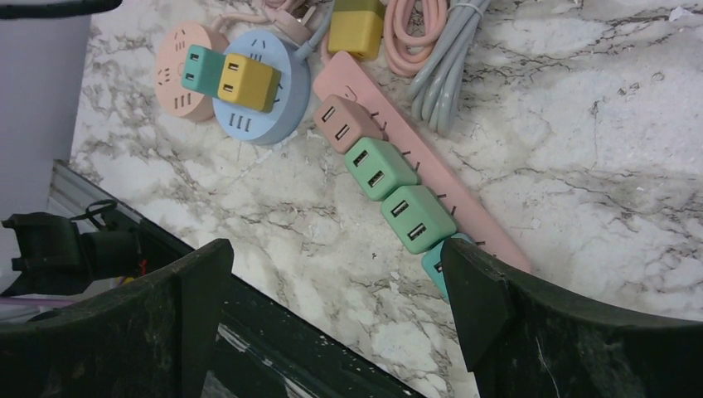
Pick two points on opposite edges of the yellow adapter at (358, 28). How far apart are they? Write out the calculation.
Physical span: about 4.6 cm
Edges: (330, 25), (382, 31)
Span in pixels = sqrt((382 - 330)^2 + (31 - 25)^2) = 52 px
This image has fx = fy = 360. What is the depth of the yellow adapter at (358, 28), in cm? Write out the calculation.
Distance = focal length * physical span / span in pixels = 360 * 4.6 / 52 = 31.8 cm
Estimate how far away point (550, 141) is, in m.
0.247
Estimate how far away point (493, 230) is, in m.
0.246
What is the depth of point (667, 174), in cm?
21.6
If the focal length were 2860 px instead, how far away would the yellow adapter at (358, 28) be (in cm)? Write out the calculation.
Distance = focal length * physical span / span in pixels = 2860 * 4.6 / 52 = 253.0 cm
